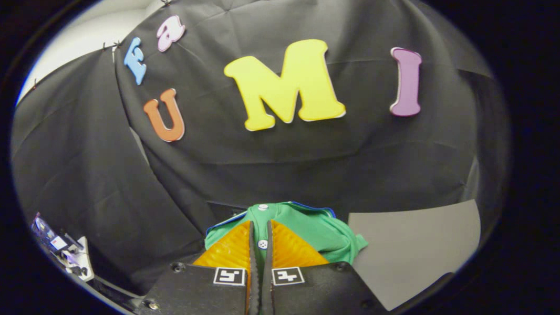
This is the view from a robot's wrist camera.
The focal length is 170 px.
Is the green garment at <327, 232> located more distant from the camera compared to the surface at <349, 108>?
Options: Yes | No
No

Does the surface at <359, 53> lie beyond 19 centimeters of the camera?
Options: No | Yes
Yes

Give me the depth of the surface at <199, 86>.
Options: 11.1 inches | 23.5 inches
23.5 inches

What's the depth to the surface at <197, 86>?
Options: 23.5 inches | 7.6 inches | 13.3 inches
23.5 inches

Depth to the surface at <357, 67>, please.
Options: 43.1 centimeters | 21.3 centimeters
43.1 centimeters

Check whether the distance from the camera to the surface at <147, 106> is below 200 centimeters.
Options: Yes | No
Yes

